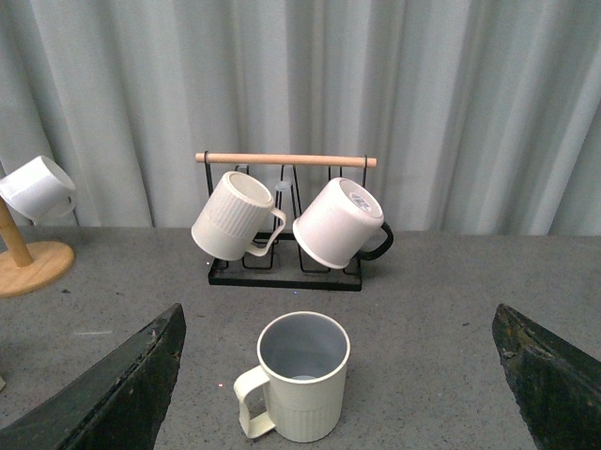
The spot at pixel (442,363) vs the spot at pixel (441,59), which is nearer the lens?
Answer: The spot at pixel (442,363).
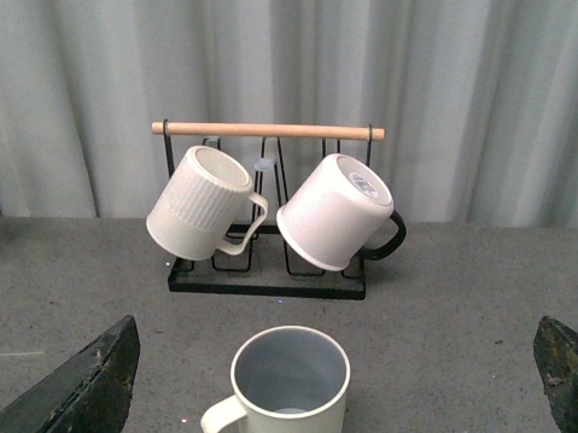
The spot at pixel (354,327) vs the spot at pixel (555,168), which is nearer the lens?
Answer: The spot at pixel (354,327).
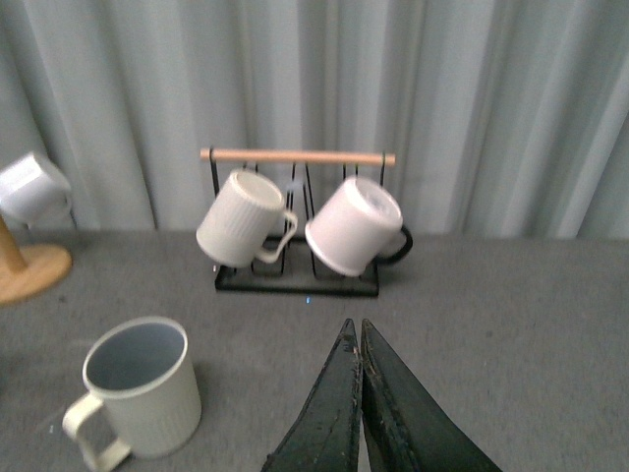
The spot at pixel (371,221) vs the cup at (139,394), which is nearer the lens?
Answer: The cup at (139,394).
